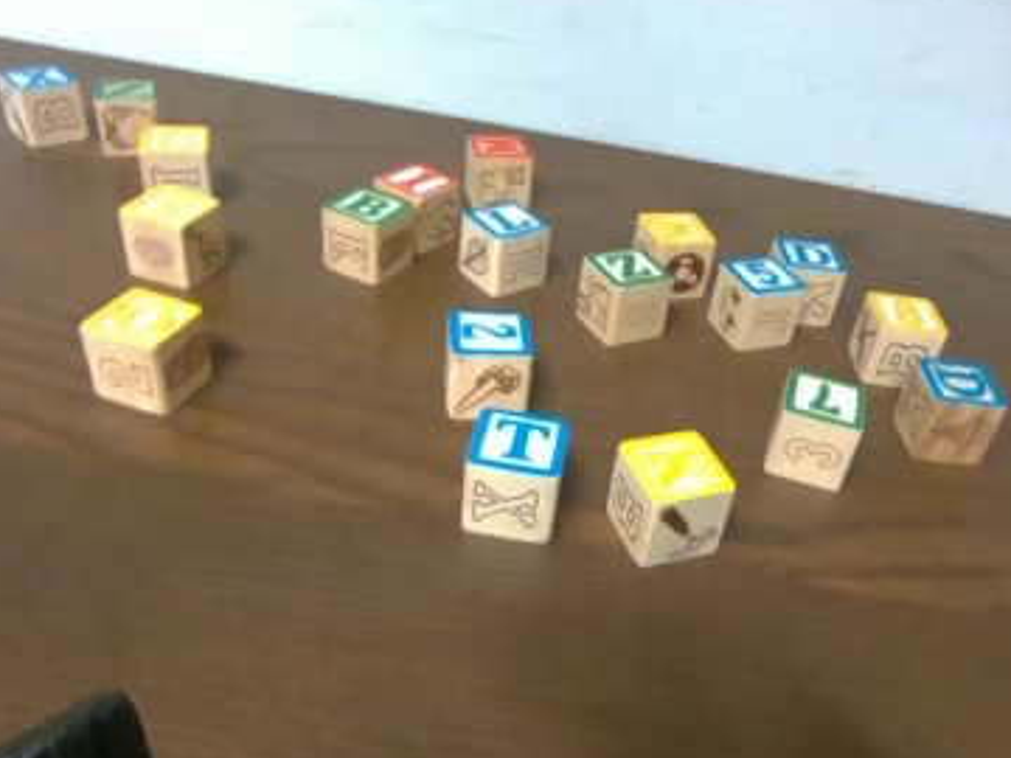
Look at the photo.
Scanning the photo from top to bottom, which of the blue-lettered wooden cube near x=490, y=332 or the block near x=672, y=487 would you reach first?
the blue-lettered wooden cube
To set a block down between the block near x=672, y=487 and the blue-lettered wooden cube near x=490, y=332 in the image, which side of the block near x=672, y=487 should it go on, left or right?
left
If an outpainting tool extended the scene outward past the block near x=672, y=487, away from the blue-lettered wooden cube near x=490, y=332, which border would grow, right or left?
right
